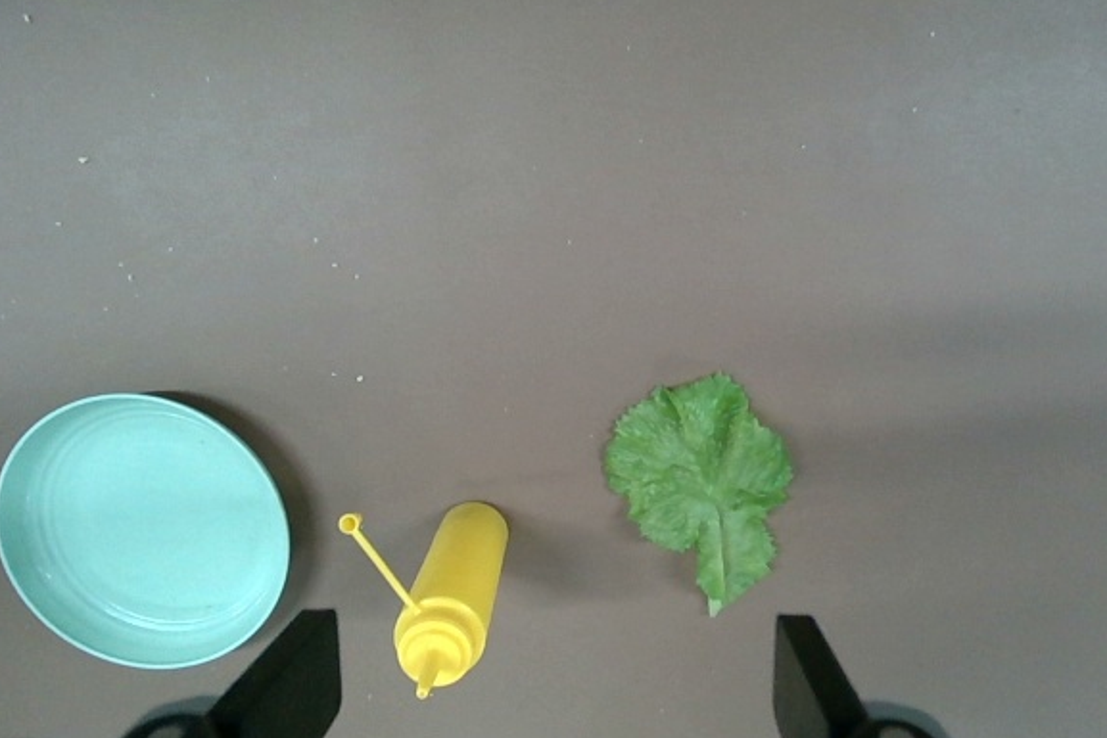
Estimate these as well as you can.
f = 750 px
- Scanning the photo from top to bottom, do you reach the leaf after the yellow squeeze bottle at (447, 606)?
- no
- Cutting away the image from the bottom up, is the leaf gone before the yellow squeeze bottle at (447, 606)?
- no
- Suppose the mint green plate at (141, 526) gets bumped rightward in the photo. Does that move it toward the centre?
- yes
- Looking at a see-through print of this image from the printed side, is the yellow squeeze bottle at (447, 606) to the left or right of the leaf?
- left
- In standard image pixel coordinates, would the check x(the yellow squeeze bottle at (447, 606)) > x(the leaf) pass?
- no
